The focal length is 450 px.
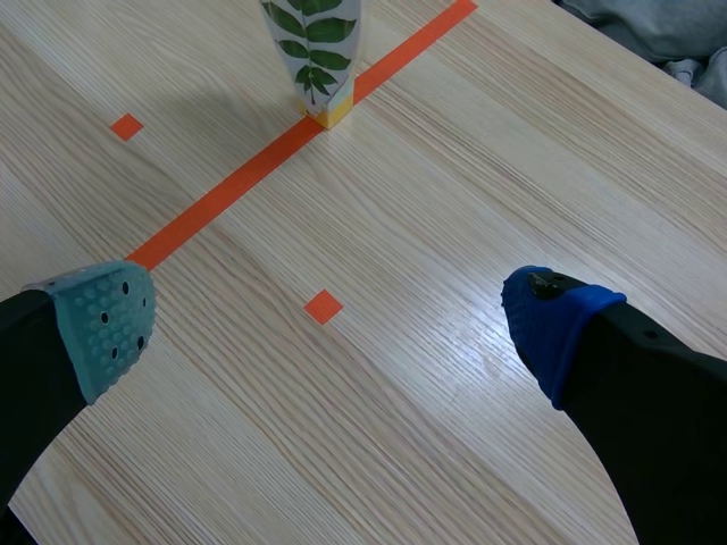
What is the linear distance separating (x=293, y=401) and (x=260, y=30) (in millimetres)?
330

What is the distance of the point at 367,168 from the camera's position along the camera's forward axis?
356 mm

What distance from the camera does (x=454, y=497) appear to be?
272 mm

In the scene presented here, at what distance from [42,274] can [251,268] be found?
0.469ft

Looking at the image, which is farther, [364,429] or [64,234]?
[64,234]

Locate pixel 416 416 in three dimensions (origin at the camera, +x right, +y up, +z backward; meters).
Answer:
(0.030, -0.095, -0.289)

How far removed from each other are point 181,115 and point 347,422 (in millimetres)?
276

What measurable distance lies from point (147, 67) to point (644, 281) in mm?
443

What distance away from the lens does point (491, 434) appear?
28.8 centimetres

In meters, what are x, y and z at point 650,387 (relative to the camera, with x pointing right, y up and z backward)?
(0.045, -0.019, -0.070)

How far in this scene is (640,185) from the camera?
370mm

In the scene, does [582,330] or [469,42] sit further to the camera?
[469,42]

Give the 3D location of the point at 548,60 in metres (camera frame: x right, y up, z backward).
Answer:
(0.167, 0.198, -0.416)

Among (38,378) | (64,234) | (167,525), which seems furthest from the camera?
(64,234)

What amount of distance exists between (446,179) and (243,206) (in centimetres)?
16.1

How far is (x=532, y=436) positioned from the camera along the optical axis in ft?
0.950

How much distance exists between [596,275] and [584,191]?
0.074 metres

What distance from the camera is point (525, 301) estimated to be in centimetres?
10.3

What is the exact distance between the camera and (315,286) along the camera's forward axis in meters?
0.316

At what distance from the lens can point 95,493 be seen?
258mm

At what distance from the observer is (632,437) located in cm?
7.5

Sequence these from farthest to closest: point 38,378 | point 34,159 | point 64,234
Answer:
point 34,159, point 64,234, point 38,378

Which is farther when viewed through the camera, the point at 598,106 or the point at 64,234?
the point at 598,106
